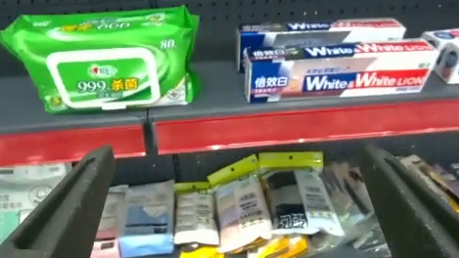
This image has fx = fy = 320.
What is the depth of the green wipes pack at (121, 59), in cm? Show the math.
Real span ≈ 18.4 cm
Edges: (24, 65), (190, 55)
Apparent span = sqrt((190 - 24)^2 + (65 - 55)^2) = 166 px
Distance = focal length * real span / apparent span = 320 * 18.4 / 166 = 35.5 cm
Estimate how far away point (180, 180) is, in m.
0.824
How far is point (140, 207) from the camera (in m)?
0.757
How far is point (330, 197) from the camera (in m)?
0.720
